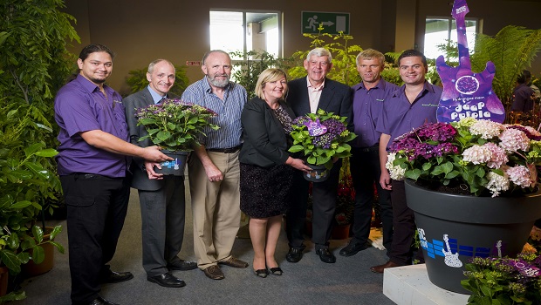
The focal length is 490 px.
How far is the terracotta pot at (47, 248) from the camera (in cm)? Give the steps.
Endpoints: (51, 228), (25, 276)
Actual size: about 39.4 cm
Size in pixels = sqrt((51 - 25)^2 + (276 - 228)^2) = 55 px
Distance from the camera = focal length * actual size / size in pixels = 490 * 39.4 / 55 = 351.0 cm
